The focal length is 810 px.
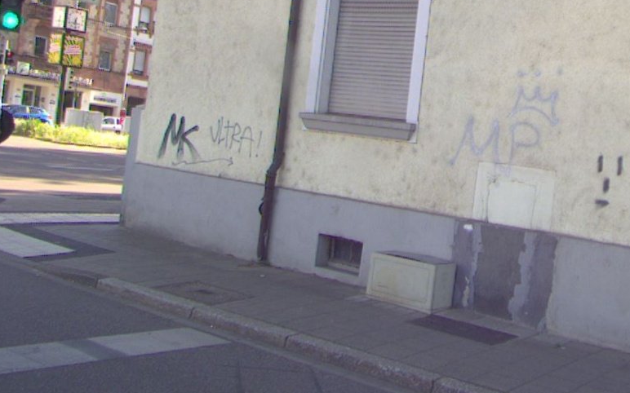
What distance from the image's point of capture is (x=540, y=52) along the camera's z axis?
7172 millimetres

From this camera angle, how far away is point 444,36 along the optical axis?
7881mm

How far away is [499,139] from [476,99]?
480mm

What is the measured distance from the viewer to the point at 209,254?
975cm

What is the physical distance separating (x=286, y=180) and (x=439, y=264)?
243 centimetres

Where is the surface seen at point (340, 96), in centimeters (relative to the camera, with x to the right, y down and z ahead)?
(30, -106, 895)

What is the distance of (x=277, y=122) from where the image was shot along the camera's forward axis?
939 cm

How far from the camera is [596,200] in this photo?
6.79m

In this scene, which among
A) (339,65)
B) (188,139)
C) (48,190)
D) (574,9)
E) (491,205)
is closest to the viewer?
(574,9)

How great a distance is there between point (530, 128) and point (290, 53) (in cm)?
303

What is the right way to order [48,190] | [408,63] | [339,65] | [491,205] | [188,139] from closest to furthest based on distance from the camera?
[491,205] < [408,63] < [339,65] < [188,139] < [48,190]

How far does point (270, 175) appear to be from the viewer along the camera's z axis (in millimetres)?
9146

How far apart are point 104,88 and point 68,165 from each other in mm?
46386

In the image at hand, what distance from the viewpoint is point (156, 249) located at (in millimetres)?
9791

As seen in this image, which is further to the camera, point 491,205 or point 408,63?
point 408,63

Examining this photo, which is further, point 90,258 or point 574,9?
point 90,258

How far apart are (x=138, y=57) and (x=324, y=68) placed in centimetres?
6446

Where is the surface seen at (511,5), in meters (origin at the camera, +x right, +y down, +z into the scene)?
(1.84, -1.74, 7.36)

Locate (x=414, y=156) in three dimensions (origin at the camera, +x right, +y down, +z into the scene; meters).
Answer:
(1.02, -0.39, 8.07)

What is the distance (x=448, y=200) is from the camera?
7.82 metres

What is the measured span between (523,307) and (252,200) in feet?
11.8

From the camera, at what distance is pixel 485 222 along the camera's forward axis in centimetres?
751
